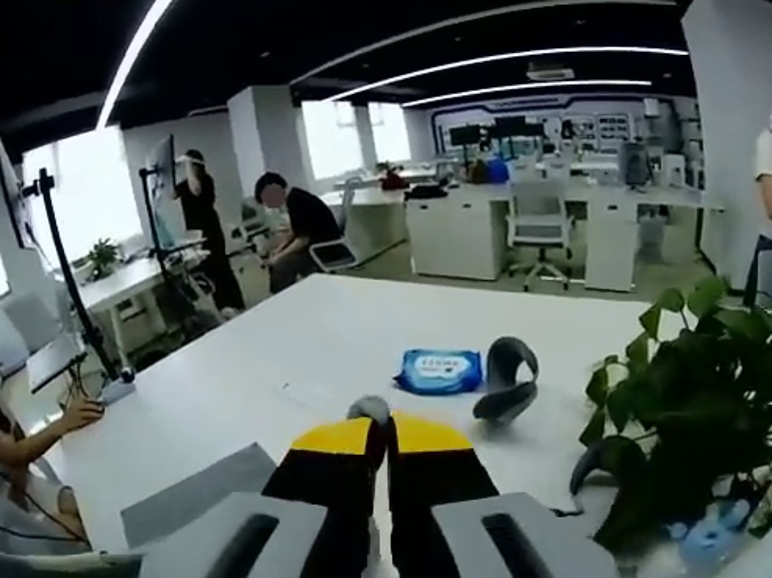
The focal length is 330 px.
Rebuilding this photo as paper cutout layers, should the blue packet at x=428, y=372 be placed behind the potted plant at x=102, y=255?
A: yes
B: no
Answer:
B: no
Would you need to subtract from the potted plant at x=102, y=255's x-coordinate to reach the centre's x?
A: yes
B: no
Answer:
B: no
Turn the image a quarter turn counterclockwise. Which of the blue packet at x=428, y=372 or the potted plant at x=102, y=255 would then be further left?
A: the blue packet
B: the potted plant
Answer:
B: the potted plant
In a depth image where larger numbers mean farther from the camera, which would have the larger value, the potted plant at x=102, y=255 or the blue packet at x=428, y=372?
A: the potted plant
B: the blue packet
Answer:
A: the potted plant
